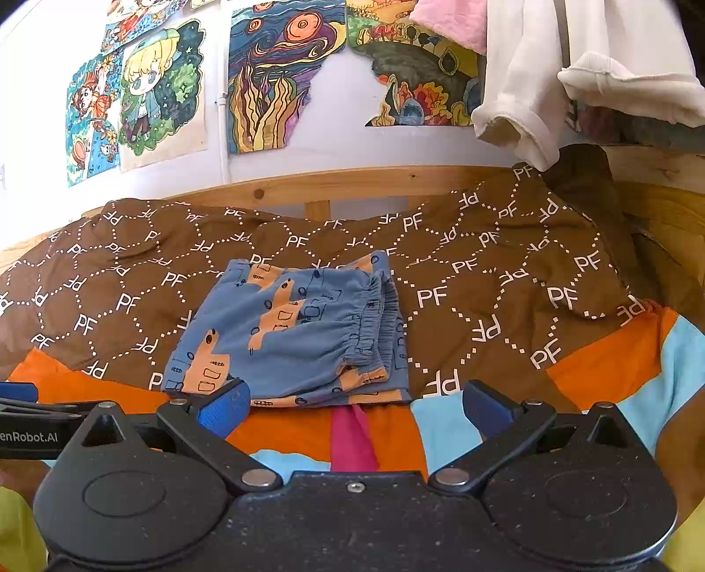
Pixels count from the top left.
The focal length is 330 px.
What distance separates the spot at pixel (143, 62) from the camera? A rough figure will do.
It's 51 centimeters away.
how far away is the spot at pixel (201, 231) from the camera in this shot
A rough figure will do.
Maybe 49 centimeters.
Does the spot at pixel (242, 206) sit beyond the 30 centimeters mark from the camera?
Yes
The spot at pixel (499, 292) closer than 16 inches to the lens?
Yes
